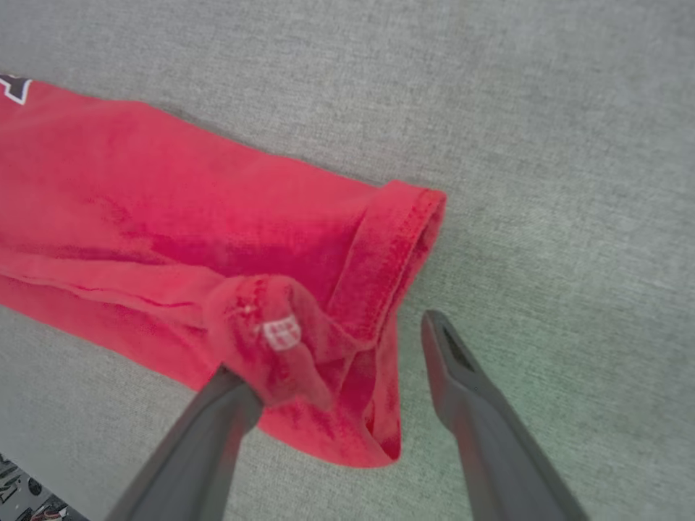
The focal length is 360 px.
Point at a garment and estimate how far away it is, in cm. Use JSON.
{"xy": [208, 255], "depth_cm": 13.2}
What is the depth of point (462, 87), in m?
0.13
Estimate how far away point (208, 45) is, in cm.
15.7
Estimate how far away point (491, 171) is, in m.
0.13
